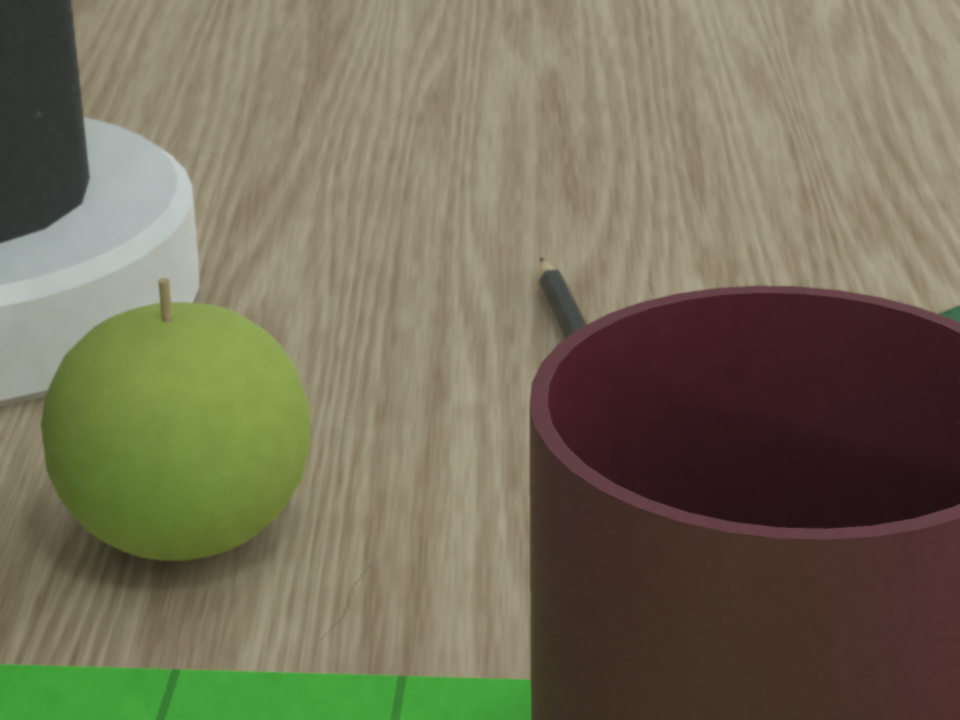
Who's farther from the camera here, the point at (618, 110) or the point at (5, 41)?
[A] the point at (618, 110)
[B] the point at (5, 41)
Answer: A
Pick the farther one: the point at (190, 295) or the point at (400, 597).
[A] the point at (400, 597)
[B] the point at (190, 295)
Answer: B
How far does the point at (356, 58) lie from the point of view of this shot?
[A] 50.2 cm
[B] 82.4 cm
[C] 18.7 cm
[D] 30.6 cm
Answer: B
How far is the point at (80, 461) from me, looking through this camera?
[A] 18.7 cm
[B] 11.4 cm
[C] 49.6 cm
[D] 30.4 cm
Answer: C
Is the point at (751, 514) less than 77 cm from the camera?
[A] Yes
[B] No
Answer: A
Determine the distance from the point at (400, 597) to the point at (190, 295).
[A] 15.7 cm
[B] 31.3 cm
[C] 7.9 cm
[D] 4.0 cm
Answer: A
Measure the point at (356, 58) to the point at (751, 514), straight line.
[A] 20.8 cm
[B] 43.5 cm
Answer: B
